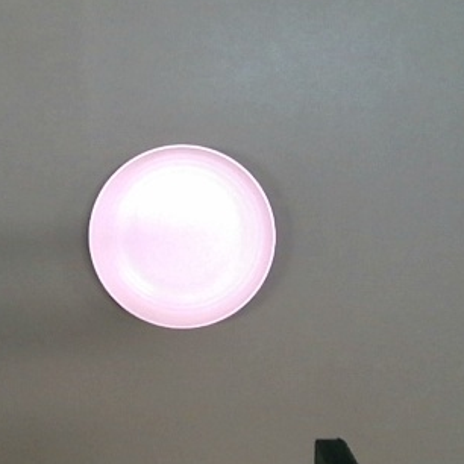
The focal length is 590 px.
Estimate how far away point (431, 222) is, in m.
0.632
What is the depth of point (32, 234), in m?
0.641
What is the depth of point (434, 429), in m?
0.674
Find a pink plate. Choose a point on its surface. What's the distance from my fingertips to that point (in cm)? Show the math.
Where the fingertips would meet: pixel (142, 451), depth ≈ 16.4 cm
Pink plate: pixel (181, 235), depth ≈ 63.2 cm
Forward = object depth − fingertip depth = 63.2 − 16.4 = 46.8 cm
Right of the fingertips ≈ 1.1 cm
Down from the fingertips ≈ -6.2 cm
Distance = √(forward² + right² + down²) = √(46.8² + 1.1² + (-6.2)²) = 47.2 cm
